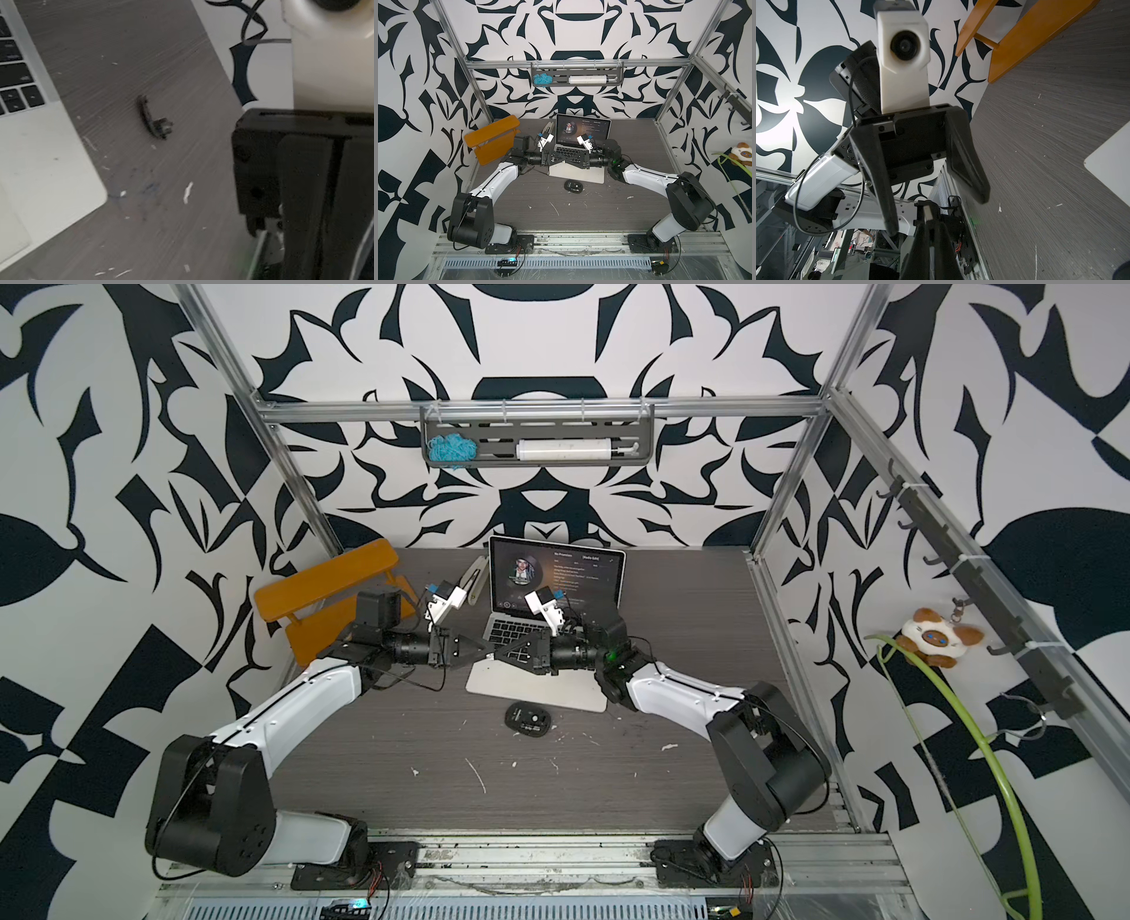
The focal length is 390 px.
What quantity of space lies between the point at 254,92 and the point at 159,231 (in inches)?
17.35

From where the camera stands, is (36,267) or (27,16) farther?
(27,16)

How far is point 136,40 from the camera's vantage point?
0.519 m

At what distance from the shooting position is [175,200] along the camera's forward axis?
475 mm

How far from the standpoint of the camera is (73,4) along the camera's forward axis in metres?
0.442

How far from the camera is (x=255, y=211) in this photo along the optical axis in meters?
0.180

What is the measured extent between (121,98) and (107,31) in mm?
78

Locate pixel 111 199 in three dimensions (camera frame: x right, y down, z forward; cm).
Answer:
(-6.8, 5.5, 39.2)

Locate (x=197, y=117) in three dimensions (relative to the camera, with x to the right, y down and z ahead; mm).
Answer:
(22, -30, 585)

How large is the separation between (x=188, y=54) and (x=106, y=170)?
0.281m

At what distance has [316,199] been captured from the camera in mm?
117

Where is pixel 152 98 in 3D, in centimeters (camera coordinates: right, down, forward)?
(-3.7, -4.7, 50.2)

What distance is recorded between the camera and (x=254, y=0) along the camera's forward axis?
726 mm

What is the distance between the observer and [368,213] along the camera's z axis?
109mm

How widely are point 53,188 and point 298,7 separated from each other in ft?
0.879

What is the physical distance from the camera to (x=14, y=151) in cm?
32.1

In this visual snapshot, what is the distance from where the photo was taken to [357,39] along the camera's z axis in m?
0.126

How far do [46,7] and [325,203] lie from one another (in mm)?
367

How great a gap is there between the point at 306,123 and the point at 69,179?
25.1 cm
